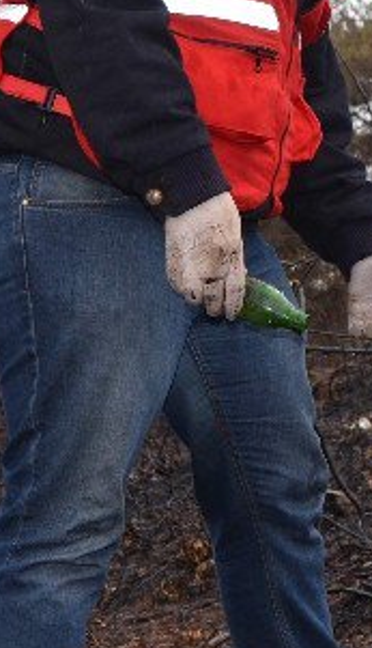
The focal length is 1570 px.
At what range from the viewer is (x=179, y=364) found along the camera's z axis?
115 inches

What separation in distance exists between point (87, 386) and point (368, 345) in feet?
19.5

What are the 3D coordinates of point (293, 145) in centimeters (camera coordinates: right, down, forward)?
(21, -34, 302)

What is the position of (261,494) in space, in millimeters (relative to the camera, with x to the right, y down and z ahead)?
(139, 313, 2927)

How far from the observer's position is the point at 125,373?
2554mm

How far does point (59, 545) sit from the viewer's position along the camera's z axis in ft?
8.23

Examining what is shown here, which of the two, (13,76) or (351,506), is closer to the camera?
(13,76)

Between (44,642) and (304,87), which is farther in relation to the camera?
(304,87)

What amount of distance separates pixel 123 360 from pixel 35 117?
1.44 ft

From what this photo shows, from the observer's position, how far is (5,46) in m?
2.68

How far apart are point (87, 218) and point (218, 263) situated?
0.81 ft

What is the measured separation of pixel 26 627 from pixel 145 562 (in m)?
3.23

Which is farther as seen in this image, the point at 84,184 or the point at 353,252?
the point at 353,252

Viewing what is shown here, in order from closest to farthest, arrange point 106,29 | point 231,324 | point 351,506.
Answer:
point 106,29, point 231,324, point 351,506

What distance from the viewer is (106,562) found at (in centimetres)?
258

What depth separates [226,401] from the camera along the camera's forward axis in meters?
2.89

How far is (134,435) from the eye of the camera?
8.46 ft

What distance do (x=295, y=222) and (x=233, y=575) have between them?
84cm

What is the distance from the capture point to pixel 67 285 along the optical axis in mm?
2546

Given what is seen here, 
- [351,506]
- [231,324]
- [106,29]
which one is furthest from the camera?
[351,506]

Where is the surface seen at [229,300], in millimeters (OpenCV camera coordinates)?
(69, -38, 2539)

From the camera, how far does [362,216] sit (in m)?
3.29

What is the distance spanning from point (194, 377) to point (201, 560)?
2.58 meters
